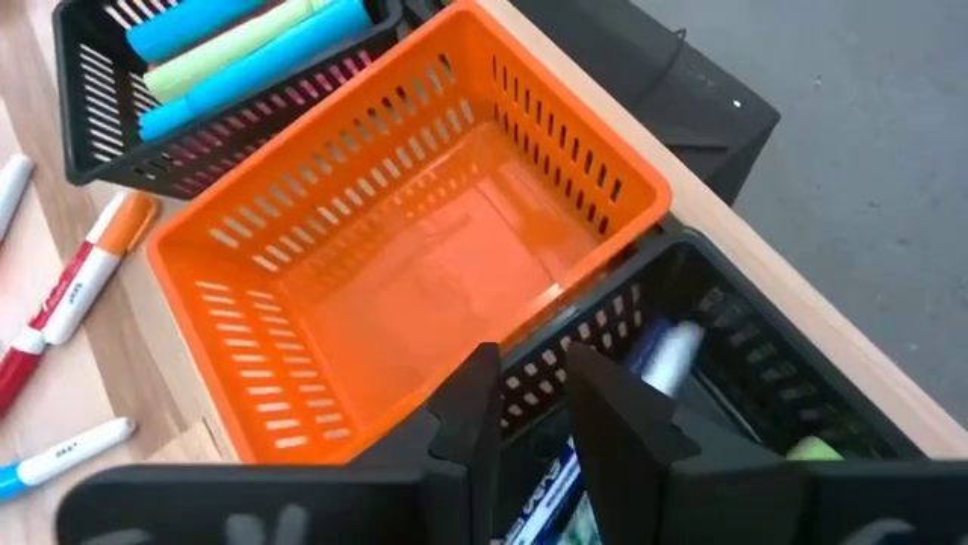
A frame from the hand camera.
Gripper pointing at the orange bin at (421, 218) with under 2 cm of offset from its axis?
no
In this image, is the marker at (126, 218) less than 50 cm from the tips of the fingers?
yes
How far does the orange bin lie from the point of view of this shot?
21.9 cm
